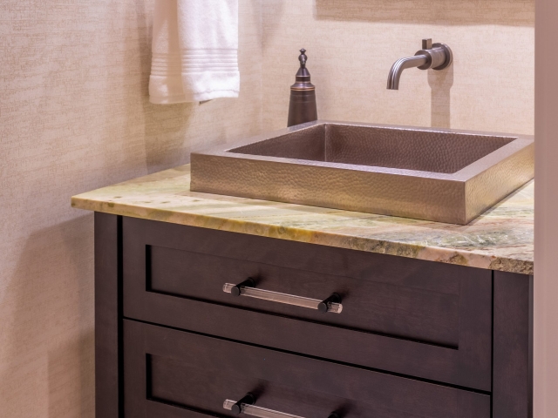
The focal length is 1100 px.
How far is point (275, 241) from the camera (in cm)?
157.4
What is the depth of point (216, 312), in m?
1.641
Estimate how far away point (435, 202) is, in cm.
154.3
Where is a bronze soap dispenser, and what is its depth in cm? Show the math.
Position in the image: (302, 96)
Edges: (301, 123), (304, 49)
Size in pixels = sqrt((304 - 301)^2 + (123 - 49)^2) = 74 px
Physical size: about 14.0 cm
Distance = focal length * physical size / size in pixels = 1100 * 14.0 / 74 = 208.1 cm
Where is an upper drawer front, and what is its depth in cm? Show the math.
Position in the image: (364, 283)
Edges: (124, 262), (490, 333)
Size in pixels = sqrt((490 - 124)^2 + (333 - 262)^2) = 373 px
Physical size: about 52.9 cm
Distance = focal length * physical size / size in pixels = 1100 * 52.9 / 373 = 156.0 cm
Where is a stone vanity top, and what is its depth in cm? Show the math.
Position in the image: (330, 224)
Edges: (75, 196), (532, 245)
Size in pixels = sqrt((532 - 75)^2 + (245 - 196)^2) = 460 px
Physical size: about 65.0 cm
Distance = focal length * physical size / size in pixels = 1100 * 65.0 / 460 = 155.4 cm
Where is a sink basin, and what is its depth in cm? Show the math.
Position in the image: (371, 168)
Edges: (193, 165), (534, 171)
Size in pixels = sqrt((534 - 193)^2 + (171 - 165)^2) = 341 px
Physical size: about 52.4 cm
Distance = focal length * physical size / size in pixels = 1100 * 52.4 / 341 = 169.0 cm
